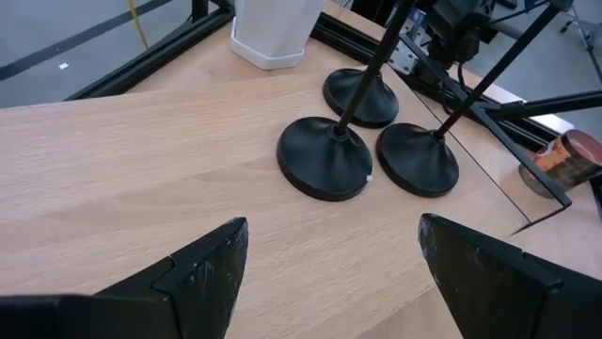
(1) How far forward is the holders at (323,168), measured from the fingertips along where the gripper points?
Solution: Around 0.087 m.
